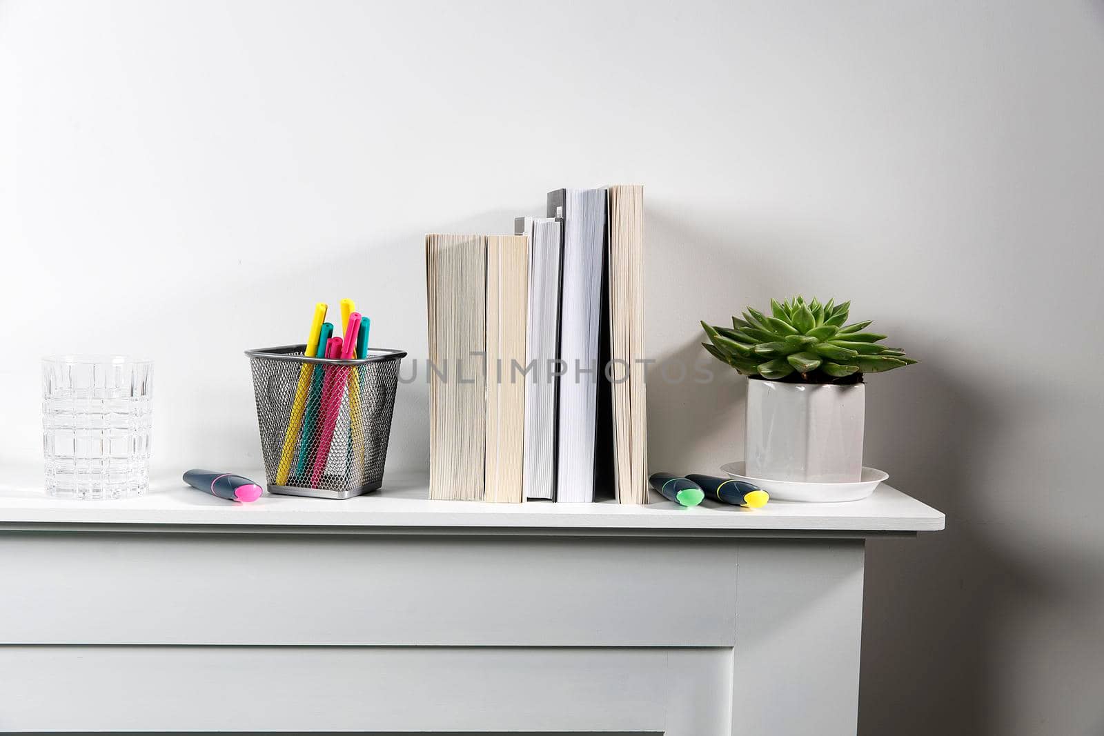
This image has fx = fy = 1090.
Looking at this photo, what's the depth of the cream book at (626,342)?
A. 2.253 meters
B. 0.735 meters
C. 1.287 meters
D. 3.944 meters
B. 0.735 meters
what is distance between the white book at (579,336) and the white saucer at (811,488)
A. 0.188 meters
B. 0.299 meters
A. 0.188 meters
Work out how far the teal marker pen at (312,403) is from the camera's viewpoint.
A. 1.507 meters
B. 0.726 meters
B. 0.726 meters
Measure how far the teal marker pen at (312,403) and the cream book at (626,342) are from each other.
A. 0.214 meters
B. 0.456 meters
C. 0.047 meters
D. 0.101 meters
A. 0.214 meters
